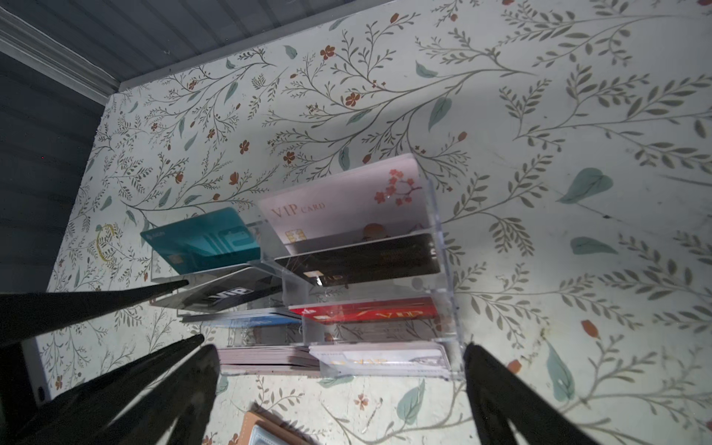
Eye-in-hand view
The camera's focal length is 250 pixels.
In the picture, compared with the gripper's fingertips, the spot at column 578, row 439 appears lower.
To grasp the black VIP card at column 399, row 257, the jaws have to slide right.
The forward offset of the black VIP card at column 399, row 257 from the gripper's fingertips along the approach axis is 48 mm.
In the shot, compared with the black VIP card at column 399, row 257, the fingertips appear lower.
